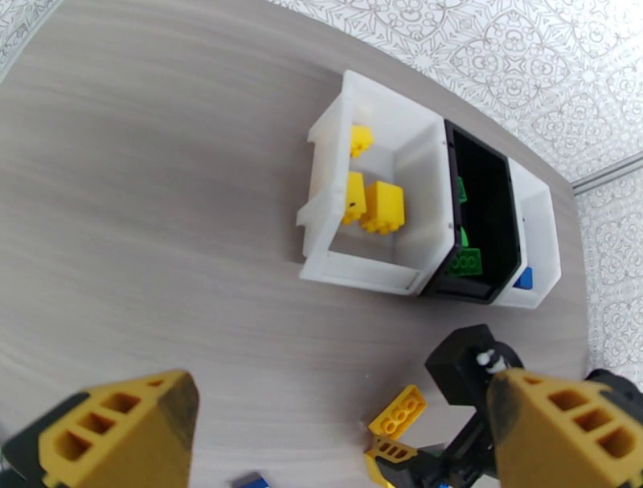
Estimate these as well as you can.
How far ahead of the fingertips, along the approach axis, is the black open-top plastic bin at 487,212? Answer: 11.8 in.
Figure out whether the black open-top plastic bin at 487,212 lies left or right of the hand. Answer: Right.
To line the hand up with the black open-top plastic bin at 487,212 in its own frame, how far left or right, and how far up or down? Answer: Right 7.4 in / down 2.8 in.
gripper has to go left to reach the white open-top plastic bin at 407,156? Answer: No.
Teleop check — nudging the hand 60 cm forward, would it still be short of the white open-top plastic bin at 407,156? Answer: No.
